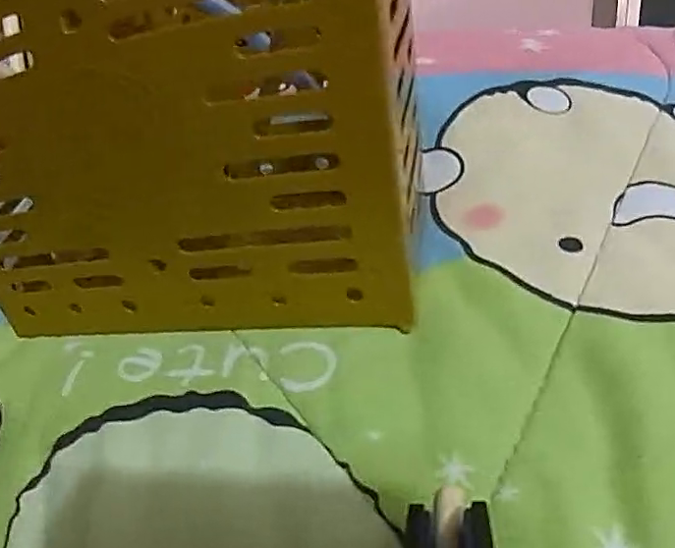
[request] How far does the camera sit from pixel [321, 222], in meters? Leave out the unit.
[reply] 0.155
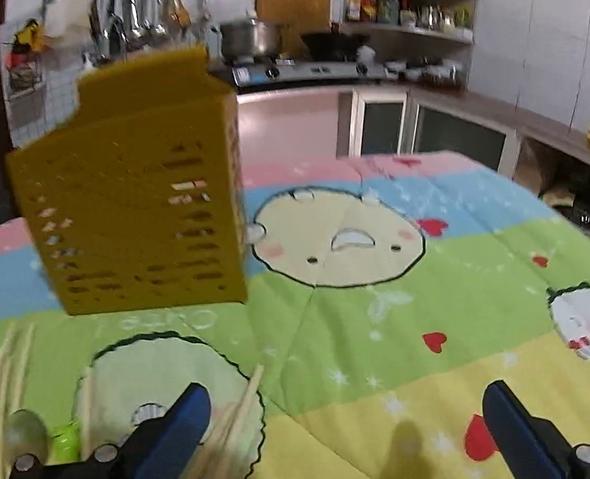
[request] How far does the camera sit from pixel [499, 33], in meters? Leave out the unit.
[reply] 1.320
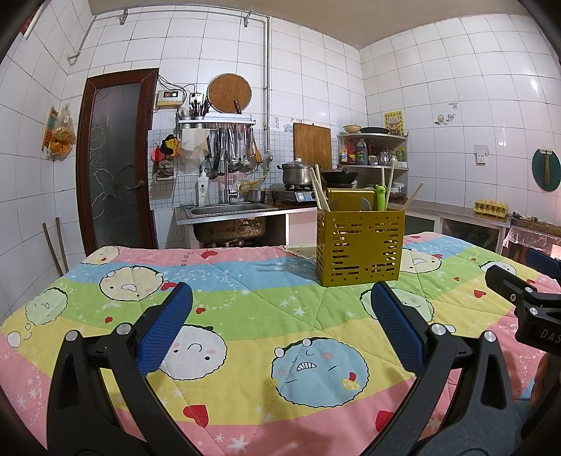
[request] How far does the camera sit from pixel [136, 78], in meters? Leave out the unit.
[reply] 1.103
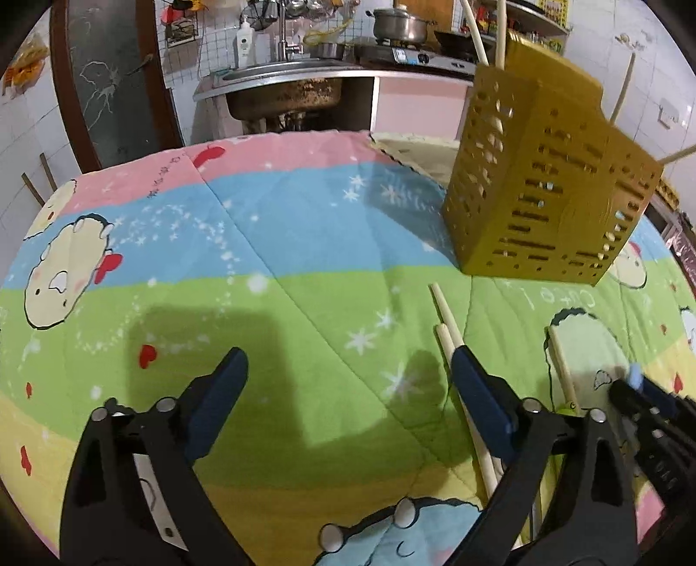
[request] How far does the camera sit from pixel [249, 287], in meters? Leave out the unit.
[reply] 0.148
